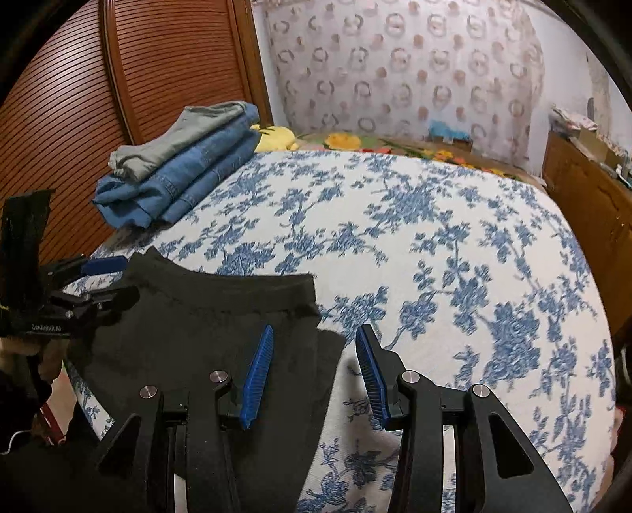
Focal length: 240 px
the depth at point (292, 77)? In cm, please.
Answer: 166.4 cm
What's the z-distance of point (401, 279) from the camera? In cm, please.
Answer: 17.4 cm
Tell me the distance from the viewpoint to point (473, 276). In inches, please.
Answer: 6.5 in
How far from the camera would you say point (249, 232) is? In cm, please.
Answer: 24.0 cm
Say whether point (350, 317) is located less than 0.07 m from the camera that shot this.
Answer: No
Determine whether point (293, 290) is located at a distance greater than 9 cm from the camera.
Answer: Yes
